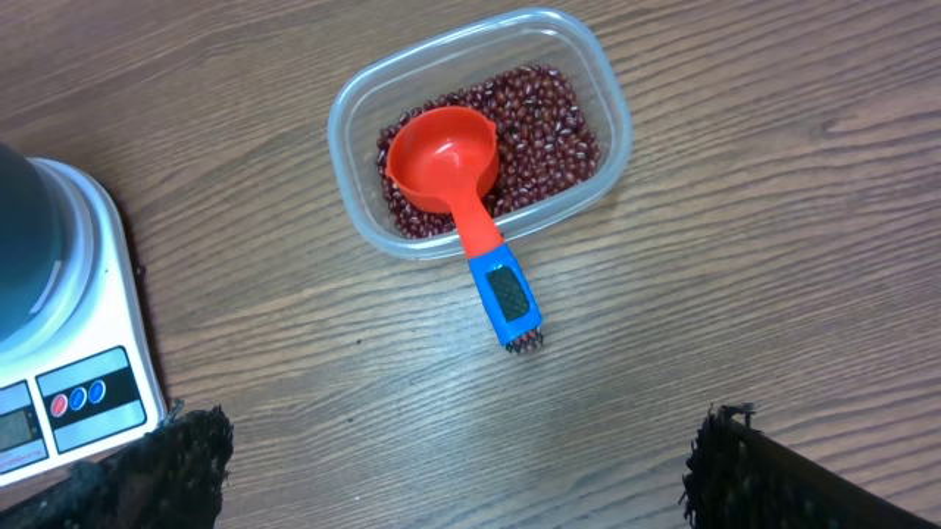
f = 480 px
Where do I need to move, side to side and up and down, to be pointing at the bowl located at (531, 36)? Spell it out. Answer: Four centimetres right / eight centimetres up.
What is the depth gap between the gripper fingertips and the orange scoop located at (443, 168), along the approach direction only? Spell it out. Answer: Twenty-two centimetres.
Advance the TCP 60 centimetres along its approach direction: would it remain short of the bowl located at (531, 36)? Answer yes or no. Answer: No.
